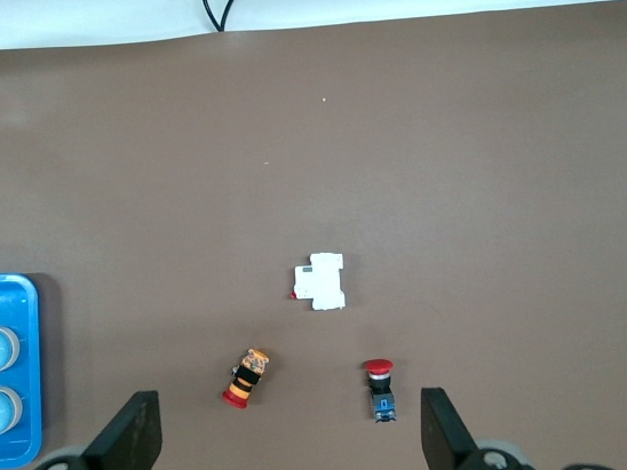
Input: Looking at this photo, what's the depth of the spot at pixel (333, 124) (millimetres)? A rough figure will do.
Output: ~655 mm
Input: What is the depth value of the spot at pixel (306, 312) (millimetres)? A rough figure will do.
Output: ~638 mm
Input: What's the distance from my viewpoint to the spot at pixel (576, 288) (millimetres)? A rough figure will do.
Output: ~637 mm
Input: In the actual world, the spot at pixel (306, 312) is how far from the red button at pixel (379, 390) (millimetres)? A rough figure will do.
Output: ~147 mm
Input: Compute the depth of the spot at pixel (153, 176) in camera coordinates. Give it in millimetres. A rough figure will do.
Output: ~652 mm
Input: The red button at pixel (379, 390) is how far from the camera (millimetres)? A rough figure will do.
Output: ~600 mm
